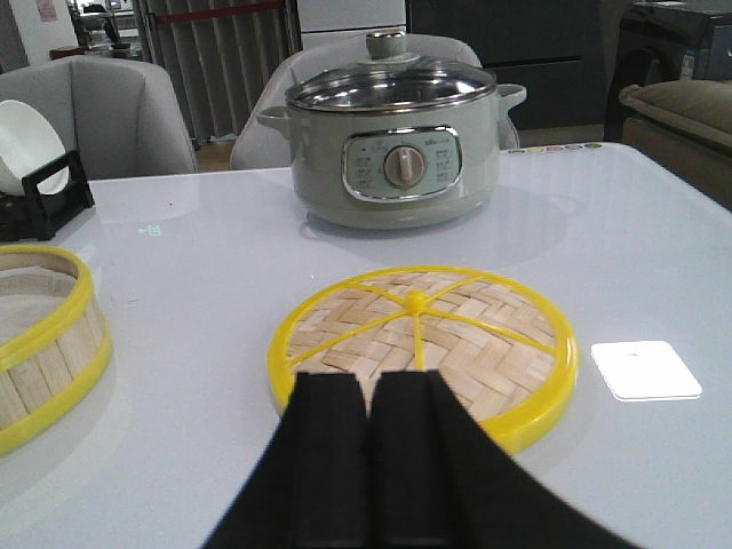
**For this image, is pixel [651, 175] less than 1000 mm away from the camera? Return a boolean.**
True

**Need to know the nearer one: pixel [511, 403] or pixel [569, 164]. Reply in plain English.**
Of pixel [511, 403] and pixel [569, 164], the camera is closer to pixel [511, 403].

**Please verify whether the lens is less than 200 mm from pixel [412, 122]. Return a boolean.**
False

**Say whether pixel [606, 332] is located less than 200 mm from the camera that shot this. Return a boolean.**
False

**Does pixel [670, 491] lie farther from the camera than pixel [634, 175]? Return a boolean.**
False

